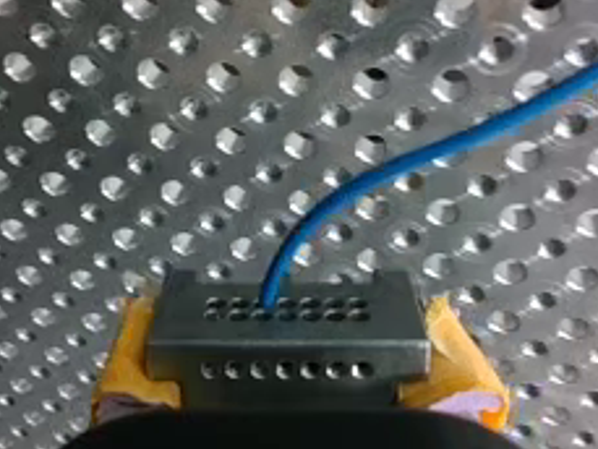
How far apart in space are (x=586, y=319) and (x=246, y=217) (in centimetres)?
10.7

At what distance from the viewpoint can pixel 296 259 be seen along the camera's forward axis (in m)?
0.248

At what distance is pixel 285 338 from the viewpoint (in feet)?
0.369

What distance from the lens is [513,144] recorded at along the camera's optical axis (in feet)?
0.687

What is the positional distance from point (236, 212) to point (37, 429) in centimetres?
15.8

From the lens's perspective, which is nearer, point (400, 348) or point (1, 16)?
point (400, 348)

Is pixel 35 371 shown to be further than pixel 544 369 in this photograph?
Yes

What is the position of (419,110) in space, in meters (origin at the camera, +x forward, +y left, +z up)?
(0.209, -0.032, 0.030)

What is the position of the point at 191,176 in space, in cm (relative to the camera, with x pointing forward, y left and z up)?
(23.5, 3.2, 1.5)

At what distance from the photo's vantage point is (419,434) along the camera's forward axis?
0.081 meters

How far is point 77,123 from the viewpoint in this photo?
231mm

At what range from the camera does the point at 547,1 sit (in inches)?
7.40

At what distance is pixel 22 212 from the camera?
0.844ft

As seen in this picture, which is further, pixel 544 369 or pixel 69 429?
pixel 69 429

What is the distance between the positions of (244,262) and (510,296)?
0.272 feet

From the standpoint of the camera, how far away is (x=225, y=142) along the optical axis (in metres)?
0.226

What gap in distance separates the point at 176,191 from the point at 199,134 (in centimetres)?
2.4
